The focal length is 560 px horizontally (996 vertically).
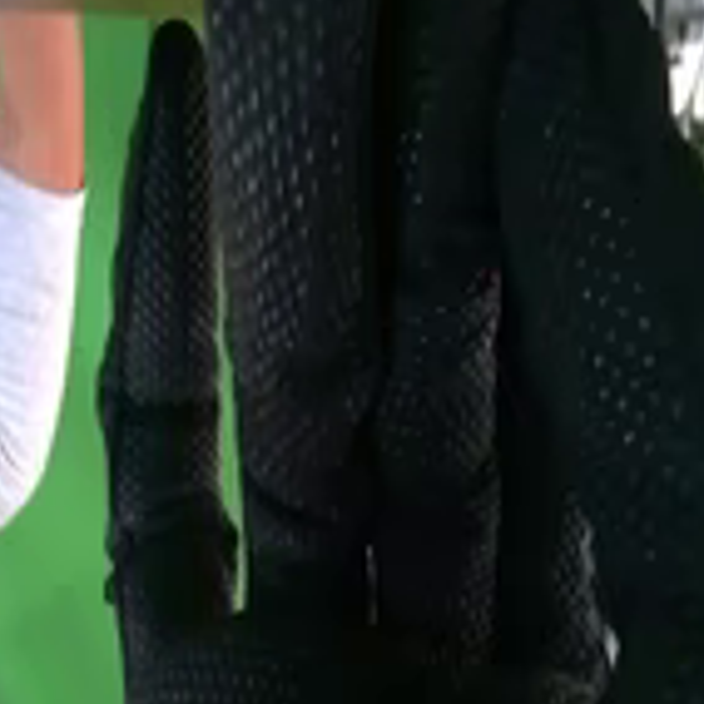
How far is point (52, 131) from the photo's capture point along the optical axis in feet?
2.072

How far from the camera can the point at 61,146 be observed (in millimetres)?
643

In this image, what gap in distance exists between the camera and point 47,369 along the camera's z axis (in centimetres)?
70.1

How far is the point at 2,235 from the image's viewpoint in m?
0.647

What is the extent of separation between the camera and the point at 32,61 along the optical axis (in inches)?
23.92

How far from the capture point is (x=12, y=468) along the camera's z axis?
0.706 meters

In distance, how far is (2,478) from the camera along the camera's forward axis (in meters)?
0.704
